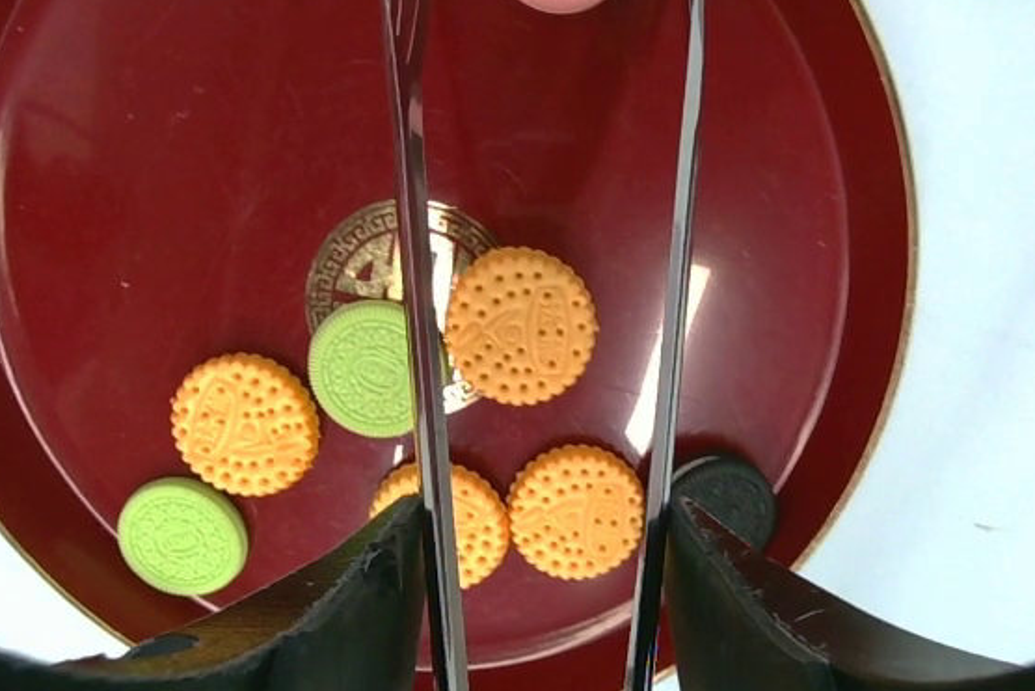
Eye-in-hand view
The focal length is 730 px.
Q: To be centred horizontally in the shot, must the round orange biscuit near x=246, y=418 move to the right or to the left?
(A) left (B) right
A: B
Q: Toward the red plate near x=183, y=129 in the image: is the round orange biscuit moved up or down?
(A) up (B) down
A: A
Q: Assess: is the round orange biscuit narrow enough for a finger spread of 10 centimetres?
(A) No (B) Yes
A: B
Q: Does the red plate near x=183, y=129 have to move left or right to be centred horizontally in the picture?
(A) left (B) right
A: B
